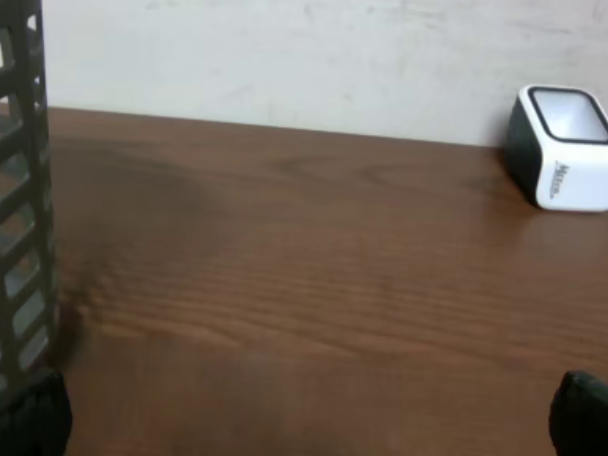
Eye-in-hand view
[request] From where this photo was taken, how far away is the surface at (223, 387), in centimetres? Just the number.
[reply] 28.8
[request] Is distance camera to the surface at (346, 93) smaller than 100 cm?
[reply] yes
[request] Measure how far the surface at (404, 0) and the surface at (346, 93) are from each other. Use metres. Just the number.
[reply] 0.114
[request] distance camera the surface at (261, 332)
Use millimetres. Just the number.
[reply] 324
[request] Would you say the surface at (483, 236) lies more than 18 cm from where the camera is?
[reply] yes
